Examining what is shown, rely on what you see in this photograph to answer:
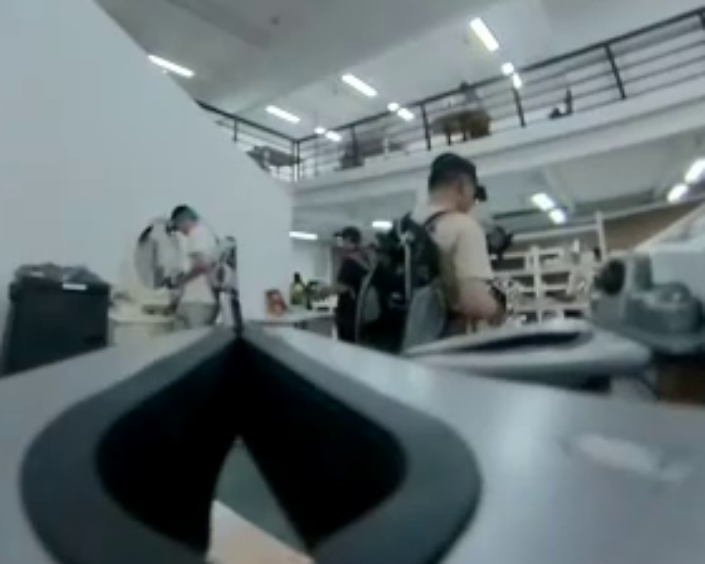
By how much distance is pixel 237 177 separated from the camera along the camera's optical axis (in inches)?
145.96

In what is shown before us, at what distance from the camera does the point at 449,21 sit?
592.7 cm

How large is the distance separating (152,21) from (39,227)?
18.265 feet

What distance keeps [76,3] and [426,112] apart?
16.895ft

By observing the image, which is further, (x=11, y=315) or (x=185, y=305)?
(x=185, y=305)

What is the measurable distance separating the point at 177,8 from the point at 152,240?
5048mm

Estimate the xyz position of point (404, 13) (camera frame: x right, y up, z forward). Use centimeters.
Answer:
(119.5, 450.4, 568.3)

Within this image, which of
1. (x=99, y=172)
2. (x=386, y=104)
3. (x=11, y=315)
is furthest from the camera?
(x=386, y=104)

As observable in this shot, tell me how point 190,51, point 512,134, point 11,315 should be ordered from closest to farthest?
point 11,315, point 512,134, point 190,51

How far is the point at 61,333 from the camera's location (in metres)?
1.71

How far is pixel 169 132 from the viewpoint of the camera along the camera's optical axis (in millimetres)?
2930

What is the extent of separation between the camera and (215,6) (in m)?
5.04

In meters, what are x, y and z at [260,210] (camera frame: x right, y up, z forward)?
(-0.974, 0.751, 4.010)

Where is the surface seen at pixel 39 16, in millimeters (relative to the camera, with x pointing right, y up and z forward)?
(-2345, 1914, 1709)

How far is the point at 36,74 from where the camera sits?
1815mm

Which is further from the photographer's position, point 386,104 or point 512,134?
point 386,104

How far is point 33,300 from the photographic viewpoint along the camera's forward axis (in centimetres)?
158.5

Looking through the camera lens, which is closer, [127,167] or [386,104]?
[127,167]

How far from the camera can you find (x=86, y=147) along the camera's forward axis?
2277mm

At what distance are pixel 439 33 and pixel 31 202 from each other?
7259 millimetres

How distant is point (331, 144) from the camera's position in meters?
6.67

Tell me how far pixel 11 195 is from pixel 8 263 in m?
0.48

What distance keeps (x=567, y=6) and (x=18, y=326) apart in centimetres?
872.4
